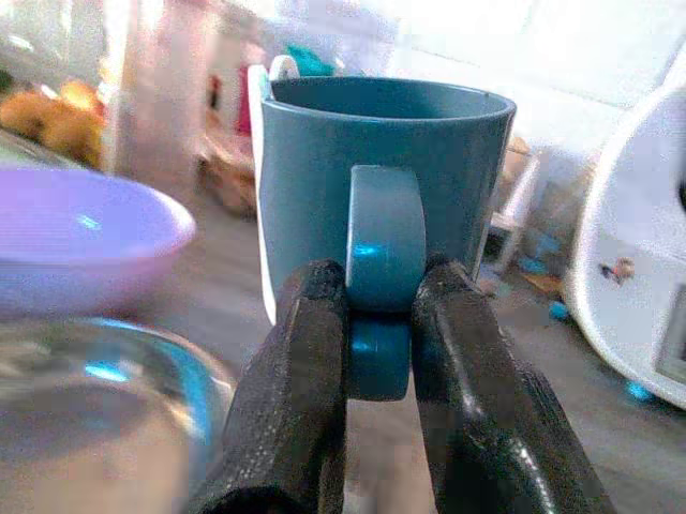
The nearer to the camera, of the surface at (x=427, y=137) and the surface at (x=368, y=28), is the surface at (x=427, y=137).
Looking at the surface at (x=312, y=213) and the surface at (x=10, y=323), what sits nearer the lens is the surface at (x=312, y=213).
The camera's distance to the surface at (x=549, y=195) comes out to 58 cm.
